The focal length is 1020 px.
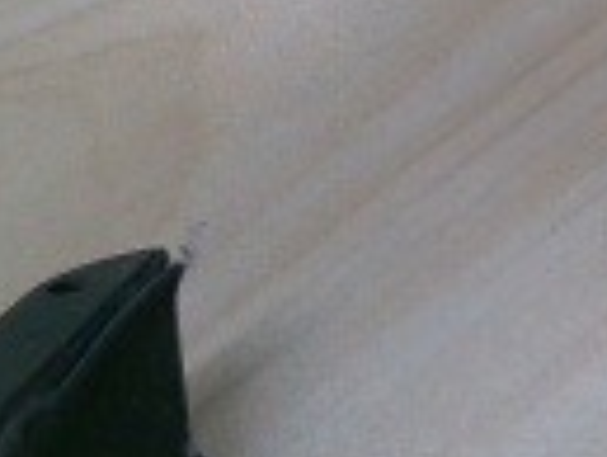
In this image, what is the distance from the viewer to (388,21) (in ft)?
0.44

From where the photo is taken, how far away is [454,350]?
0.11 metres

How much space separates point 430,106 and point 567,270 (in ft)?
0.09

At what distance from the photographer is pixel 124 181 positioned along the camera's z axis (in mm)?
129

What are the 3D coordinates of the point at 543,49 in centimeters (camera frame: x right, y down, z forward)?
(3.1, -2.3, 12.9)

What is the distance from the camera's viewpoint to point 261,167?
0.13 meters

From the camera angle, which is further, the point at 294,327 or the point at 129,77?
the point at 129,77

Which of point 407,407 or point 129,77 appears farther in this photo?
point 129,77

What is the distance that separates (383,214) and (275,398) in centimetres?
2.5

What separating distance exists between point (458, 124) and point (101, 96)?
0.05 metres

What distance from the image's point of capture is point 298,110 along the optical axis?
130 millimetres

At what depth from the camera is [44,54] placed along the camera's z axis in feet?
0.46

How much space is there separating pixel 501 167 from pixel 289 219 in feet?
0.09

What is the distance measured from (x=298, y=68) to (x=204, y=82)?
12 millimetres

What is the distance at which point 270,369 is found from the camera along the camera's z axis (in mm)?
114

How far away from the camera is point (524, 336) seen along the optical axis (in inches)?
4.37

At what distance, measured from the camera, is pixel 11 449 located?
7.0cm

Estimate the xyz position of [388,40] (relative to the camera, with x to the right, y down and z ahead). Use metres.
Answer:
(0.012, -0.025, 0.133)

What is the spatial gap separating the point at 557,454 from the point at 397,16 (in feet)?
0.20

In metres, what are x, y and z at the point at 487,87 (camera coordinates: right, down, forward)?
(0.023, -0.018, 0.127)
